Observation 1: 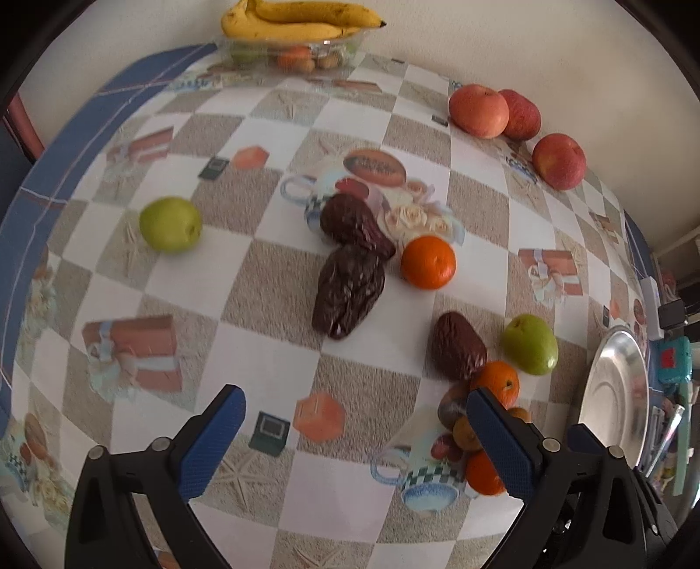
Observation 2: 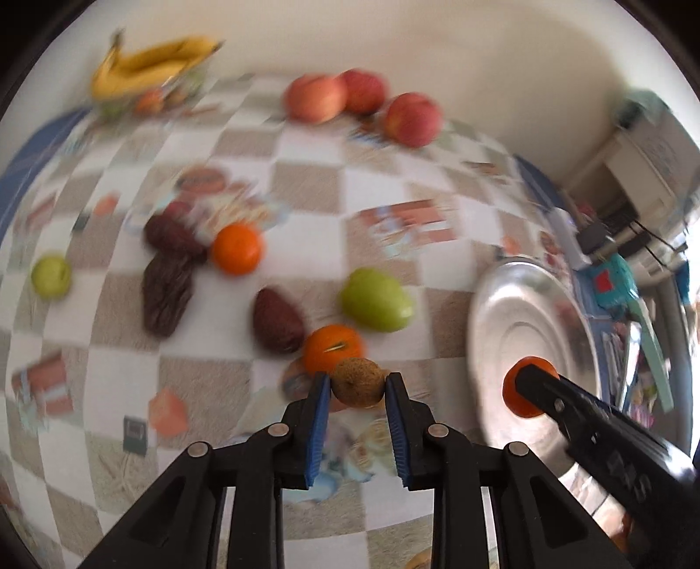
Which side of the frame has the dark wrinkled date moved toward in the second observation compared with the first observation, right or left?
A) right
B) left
B
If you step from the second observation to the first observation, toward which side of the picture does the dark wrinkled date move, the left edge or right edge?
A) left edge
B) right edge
B
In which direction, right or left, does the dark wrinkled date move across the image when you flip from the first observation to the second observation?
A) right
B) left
B
